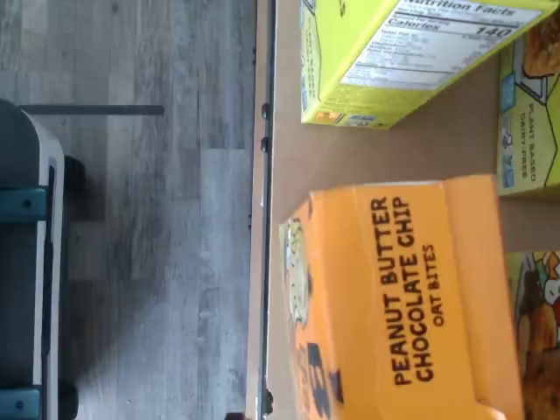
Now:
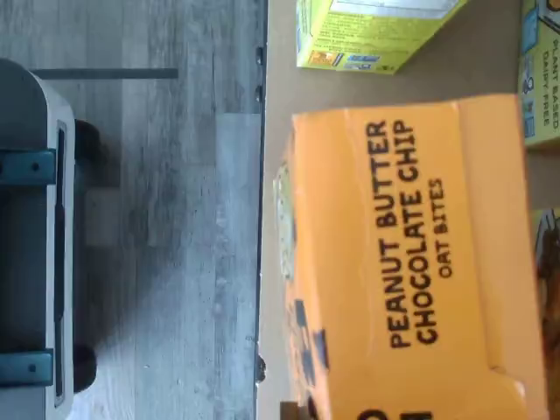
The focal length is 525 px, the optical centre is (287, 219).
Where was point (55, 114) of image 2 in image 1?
[46, 151]
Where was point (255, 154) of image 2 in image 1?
[238, 188]
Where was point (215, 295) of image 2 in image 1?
[198, 328]
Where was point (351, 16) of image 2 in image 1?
[357, 87]
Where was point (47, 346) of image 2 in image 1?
[34, 382]
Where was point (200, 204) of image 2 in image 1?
[184, 237]
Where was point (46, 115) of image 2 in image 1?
[39, 153]
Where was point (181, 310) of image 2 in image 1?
[164, 343]
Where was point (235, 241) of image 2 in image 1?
[219, 274]
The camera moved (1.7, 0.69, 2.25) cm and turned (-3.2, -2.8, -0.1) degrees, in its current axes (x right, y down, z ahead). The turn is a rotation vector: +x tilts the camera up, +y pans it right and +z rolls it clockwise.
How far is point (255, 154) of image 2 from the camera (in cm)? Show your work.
In image 1: (238, 188)
Lens distortion: small
Without the rotation = (238, 188) rotated by (3.2, 2.8, 0.1) degrees = (264, 159)
Shift in x = 264 - 255 = 9 px, too small to triangulate
Estimated depth: about 98.5 cm
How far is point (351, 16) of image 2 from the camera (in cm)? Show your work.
In image 1: (357, 87)
Lens distortion: small
Without the rotation = (357, 87) rotated by (3.2, 2.8, 0.1) degrees = (385, 54)
Shift in y = 54 - 16 = 38 px
Pixels from centre = 54 - 219 = -165 px
Depth = (focal length * move down - pixels from centre * move ahead) / shift = (525 * 0.69 - (-165) * 2.25) / 38 = (362.25 - (-371.25)) / 38 = 733.5 / 38 = 19.3 cm
